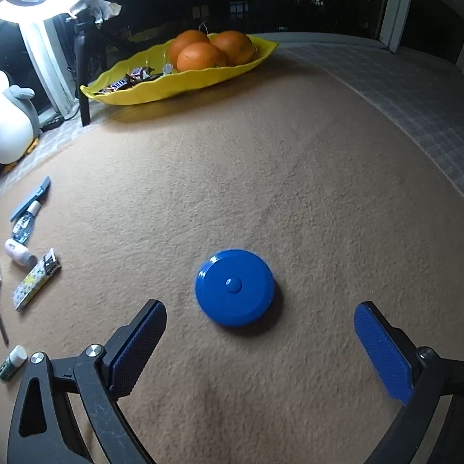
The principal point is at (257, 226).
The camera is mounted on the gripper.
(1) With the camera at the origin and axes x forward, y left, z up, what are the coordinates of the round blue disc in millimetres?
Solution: 143, 15, -30
